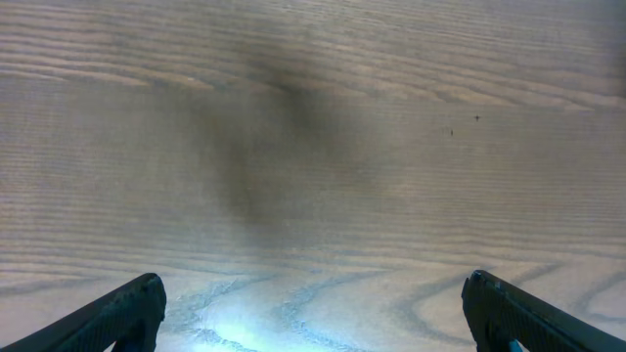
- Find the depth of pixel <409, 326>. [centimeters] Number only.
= 29.9
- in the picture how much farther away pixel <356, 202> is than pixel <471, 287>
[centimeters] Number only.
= 22.5
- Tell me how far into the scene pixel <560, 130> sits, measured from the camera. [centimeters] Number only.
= 37.0
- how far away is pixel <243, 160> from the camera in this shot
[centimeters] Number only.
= 30.9
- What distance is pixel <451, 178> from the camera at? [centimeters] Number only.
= 33.7
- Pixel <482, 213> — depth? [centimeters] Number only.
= 33.4
